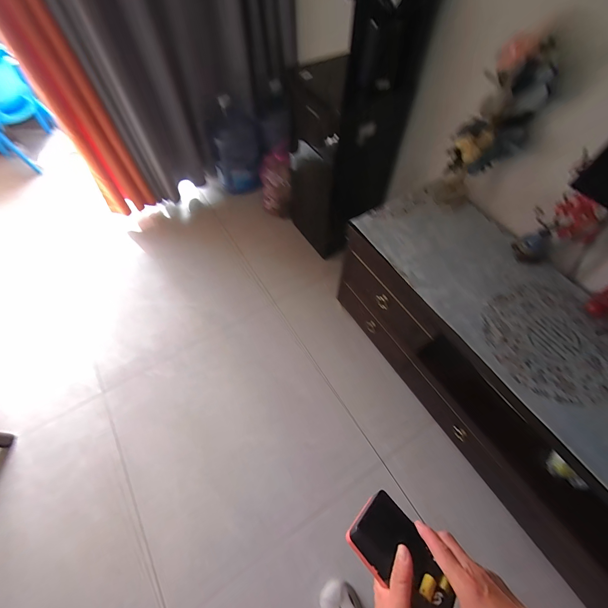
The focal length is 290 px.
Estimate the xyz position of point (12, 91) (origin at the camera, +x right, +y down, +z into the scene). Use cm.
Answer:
(-148.1, -107.7, 147.6)

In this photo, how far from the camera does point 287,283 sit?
124.8 centimetres

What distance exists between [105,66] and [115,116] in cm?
15.4

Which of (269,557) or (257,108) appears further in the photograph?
(257,108)

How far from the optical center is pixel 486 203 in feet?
2.666

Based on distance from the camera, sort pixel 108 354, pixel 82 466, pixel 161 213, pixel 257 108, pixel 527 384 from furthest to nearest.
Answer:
pixel 161 213, pixel 257 108, pixel 108 354, pixel 82 466, pixel 527 384

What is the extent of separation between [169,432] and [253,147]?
1.313m

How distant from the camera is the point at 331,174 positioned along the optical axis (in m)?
1.047

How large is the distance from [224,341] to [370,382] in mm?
588

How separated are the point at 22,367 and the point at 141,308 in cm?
43.8

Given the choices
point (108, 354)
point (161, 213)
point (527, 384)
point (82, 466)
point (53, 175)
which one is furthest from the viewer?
point (53, 175)

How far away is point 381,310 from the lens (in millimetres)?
936

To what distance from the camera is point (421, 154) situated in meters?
0.925

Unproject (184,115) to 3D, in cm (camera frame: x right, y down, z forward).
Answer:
(-51.7, -81.8, 125.9)

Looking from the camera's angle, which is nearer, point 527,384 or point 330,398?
point 527,384

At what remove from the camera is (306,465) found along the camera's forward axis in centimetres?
95.9

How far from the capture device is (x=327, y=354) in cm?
113.2

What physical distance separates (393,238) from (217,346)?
2.524 feet

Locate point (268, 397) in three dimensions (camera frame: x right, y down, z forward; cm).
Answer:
(-13.1, 34.6, 107.1)

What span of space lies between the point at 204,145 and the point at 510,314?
1.433 m

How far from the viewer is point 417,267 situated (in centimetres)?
79.2

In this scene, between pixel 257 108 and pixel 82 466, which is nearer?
pixel 82 466

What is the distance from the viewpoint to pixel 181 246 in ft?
4.650
